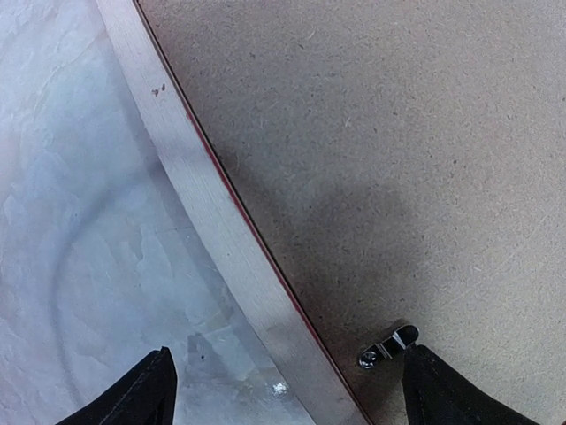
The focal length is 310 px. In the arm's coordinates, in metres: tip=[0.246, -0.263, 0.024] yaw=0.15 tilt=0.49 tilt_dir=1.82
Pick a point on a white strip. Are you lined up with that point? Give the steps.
White strip: at (246, 270)
Where the gripper would land: (287, 367)
Offset right in the picture ≈ -0.012 m
Offset up in the picture ≈ 0.034 m
Picture right, in the arm's axes = (cos(yaw), sin(yaw)) = (cos(0.15), sin(0.15)) = (0.989, 0.149)
Picture up, in the arm's axes = (-sin(yaw), cos(yaw)) = (-0.149, 0.989)
Move = offset right × picture right + offset up × picture up = -0.012 × (0.989, 0.149) + 0.034 × (-0.149, 0.989) = (-0.017, 0.032) m
Goal = tip + move = (0.246, -0.263) + (-0.017, 0.032) = (0.229, -0.231) m
Length of the move = √((-0.017)² + 0.032²) = 0.036 m
Lined up (within 0.02 m)? 0.036 ≥ 0.02, so no
